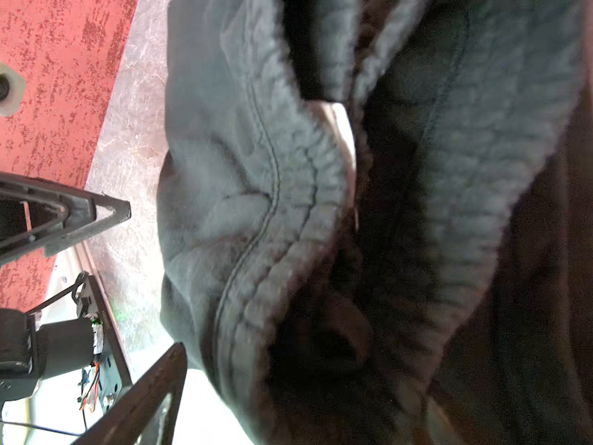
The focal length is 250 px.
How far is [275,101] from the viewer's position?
0.072 m

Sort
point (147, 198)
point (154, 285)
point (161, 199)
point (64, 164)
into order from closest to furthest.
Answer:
point (161, 199), point (154, 285), point (147, 198), point (64, 164)

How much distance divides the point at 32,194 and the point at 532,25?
223 mm

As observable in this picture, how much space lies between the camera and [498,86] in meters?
0.073

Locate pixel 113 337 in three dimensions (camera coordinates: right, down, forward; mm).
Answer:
(-249, 146, 325)

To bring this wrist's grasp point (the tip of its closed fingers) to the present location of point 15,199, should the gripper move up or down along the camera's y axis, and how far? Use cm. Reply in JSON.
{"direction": "up", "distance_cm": 6.1}

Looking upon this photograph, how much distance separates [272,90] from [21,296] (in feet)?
2.642

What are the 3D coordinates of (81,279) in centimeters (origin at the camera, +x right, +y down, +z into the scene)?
(-35.2, 8.8, 38.7)

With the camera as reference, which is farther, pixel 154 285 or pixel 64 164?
pixel 64 164

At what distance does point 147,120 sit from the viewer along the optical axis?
0.333 meters

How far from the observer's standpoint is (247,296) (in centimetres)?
7.6

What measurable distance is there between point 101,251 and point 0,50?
0.322 meters

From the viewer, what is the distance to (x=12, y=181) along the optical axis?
4.92 inches

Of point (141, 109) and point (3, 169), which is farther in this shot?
point (3, 169)

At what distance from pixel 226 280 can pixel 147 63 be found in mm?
408

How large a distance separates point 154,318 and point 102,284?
16.9 cm

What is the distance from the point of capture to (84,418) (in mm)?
349

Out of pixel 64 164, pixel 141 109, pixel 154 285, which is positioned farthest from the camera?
pixel 64 164

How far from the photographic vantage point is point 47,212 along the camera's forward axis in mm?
144

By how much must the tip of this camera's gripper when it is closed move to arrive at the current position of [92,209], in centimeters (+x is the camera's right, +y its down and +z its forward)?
(-11.8, -5.6, 4.9)

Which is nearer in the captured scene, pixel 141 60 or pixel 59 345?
pixel 59 345

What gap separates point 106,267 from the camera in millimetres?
371

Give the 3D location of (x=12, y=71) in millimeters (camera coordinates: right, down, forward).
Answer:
(-202, -101, 161)

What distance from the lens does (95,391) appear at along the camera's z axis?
32.8 centimetres

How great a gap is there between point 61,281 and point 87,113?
332 millimetres

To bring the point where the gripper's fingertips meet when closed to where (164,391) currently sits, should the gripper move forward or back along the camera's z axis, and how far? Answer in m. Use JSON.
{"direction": "back", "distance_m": 0.019}

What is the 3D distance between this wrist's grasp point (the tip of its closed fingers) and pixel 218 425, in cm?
16.9
